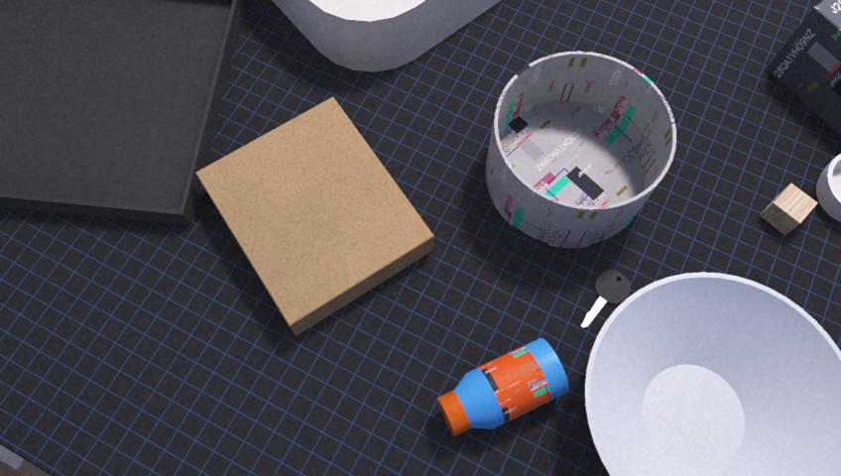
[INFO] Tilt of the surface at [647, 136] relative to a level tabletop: 90 degrees
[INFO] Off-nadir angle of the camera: 22 degrees
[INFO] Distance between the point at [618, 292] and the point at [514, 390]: 0.134 m
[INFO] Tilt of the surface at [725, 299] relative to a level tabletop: 49 degrees
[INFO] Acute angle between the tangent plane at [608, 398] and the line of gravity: 42 degrees
